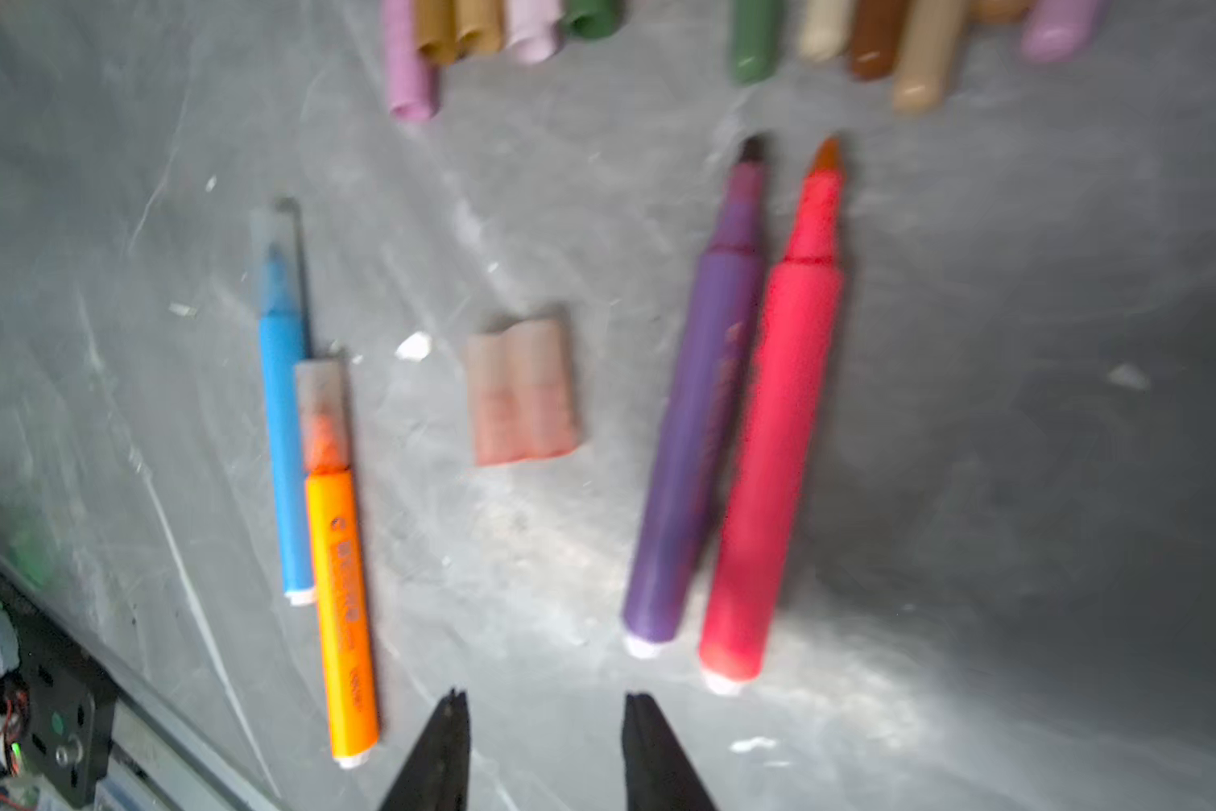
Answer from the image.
Does dragging the orange pen at <320, 377> leftward take it away from the middle of the image? Answer: Yes.
With only the camera's flash as light, would the red marker at <808, 279> receive less flash light than the orange pen at <320, 377>? Answer: No.
A person stands opposite the camera, facing it. Is 'reach left from the red marker at <808, 279>' the right advice for getting the blue pen at <272, 225>? Answer: No.
If the red marker at <808, 279> and the orange pen at <320, 377> swapped places, would the red marker at <808, 279> end up farther left in the picture? Answer: Yes.
In a frame centered on the blue pen at <272, 225> with image x pointing right, is the x coordinate of the purple marker at <728, 279> negative or positive? Answer: Positive.
First claim: the purple marker at <728, 279> is not nearer the camera than the orange pen at <320, 377>. Second claim: the orange pen at <320, 377> is not nearer the camera than the purple marker at <728, 279>. Which is accurate, the first claim or the second claim? Answer: The second claim.
